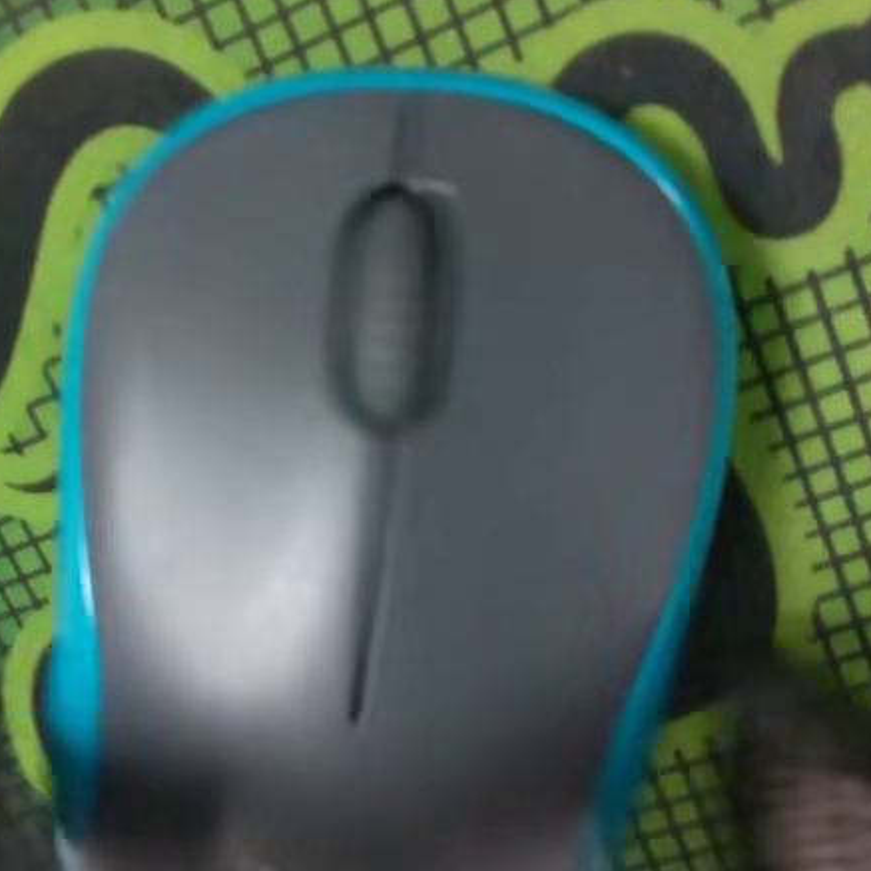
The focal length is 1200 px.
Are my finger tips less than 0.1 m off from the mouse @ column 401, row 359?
Yes.
